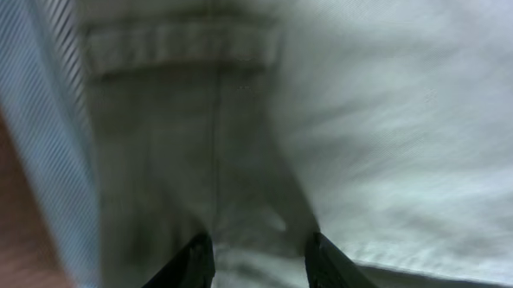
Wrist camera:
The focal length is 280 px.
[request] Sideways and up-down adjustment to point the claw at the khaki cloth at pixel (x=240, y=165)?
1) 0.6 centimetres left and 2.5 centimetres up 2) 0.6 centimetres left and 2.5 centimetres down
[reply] 1
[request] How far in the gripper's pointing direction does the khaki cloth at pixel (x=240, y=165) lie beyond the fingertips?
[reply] 1.3 centimetres
